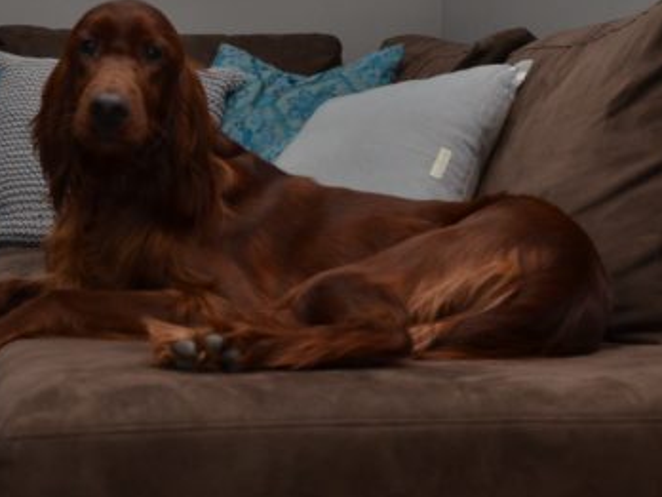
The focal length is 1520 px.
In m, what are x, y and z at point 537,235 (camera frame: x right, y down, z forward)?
(0.23, -0.02, 1.72)

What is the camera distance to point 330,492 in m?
1.32

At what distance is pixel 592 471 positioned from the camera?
4.49 feet

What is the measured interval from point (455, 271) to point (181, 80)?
1.70 feet

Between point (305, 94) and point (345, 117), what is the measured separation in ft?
1.64

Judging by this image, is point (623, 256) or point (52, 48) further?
point (52, 48)

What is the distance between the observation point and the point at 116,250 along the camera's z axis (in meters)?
2.03

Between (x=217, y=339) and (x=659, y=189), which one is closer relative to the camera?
(x=217, y=339)

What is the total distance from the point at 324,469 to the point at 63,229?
87cm

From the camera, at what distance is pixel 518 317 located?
1.66 m

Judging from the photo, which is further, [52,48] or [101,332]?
[52,48]

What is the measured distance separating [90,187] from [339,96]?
3.17ft

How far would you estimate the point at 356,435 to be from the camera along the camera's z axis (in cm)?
133

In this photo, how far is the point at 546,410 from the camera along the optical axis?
54.3 inches

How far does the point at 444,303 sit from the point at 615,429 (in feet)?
1.26

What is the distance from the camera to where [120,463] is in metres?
1.30

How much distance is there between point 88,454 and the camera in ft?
4.26

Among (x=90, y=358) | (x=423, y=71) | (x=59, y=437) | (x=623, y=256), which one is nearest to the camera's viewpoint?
(x=59, y=437)

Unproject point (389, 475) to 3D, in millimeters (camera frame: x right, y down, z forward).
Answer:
(51, 197, 1333)

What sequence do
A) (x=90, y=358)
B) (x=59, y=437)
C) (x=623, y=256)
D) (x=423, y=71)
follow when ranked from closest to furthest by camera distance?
(x=59, y=437) < (x=90, y=358) < (x=623, y=256) < (x=423, y=71)

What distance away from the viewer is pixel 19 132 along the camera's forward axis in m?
2.89

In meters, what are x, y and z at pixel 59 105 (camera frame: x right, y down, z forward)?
(-0.37, -0.19, 2.07)

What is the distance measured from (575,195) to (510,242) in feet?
0.86
